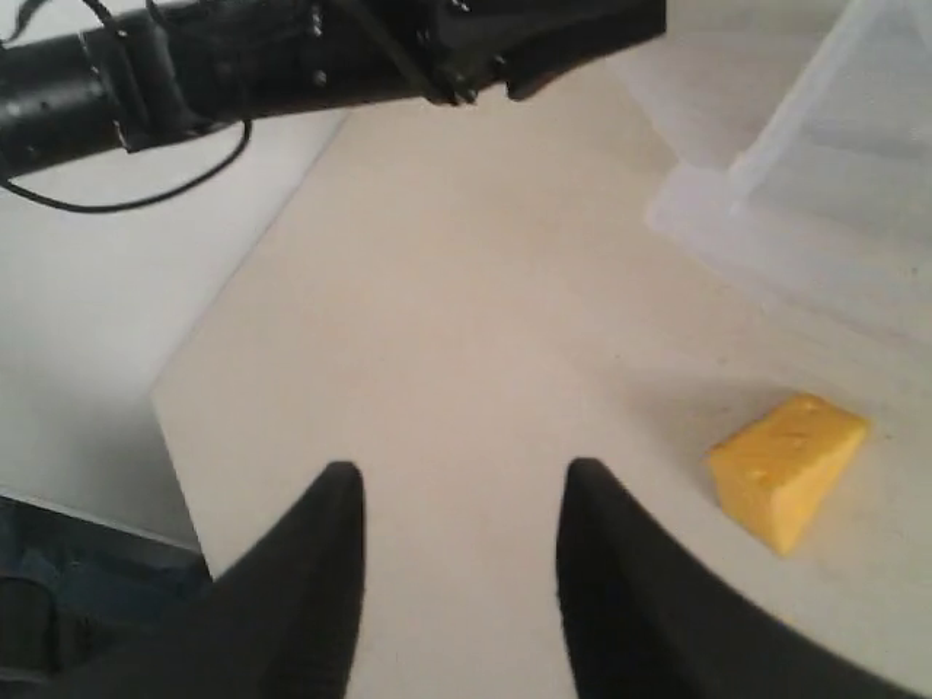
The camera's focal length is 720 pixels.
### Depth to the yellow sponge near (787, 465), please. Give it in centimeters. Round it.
It's 30 cm away.

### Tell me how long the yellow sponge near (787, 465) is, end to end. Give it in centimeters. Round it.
I make the yellow sponge near (787, 465) about 7 cm.

